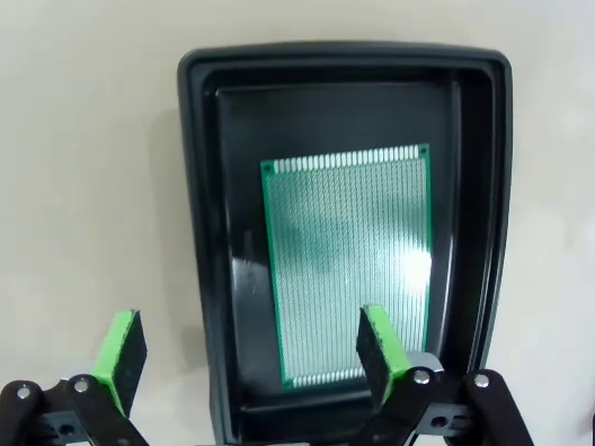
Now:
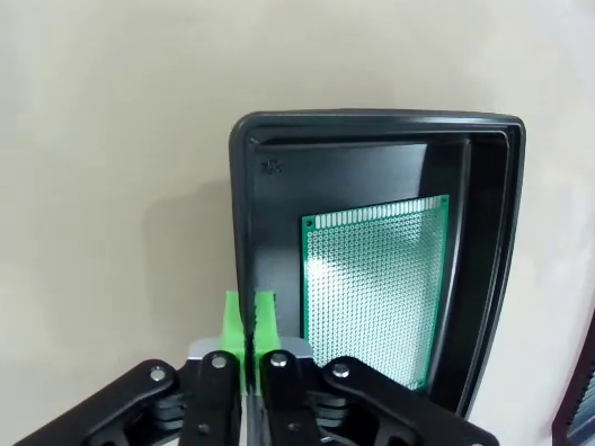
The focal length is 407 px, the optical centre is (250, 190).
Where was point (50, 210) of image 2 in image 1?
[30, 159]
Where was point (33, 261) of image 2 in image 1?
[16, 210]
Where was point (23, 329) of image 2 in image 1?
[9, 279]
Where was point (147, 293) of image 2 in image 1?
[120, 240]
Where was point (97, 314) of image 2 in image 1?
[75, 263]
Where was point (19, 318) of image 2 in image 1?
[6, 268]
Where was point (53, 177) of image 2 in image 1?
[32, 127]
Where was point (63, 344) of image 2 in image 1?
[45, 294]
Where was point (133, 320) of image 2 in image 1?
[109, 269]
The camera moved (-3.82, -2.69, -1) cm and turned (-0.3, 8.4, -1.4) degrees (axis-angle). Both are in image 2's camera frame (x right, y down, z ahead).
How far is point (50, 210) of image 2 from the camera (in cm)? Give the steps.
Same point in image 1: (30, 159)
Lens distortion: too large to triangulate
Depth ≈ 16.3 cm
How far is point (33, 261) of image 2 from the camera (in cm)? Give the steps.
Same point in image 1: (16, 210)
Lens distortion: too large to triangulate
Depth ≈ 16.6 cm
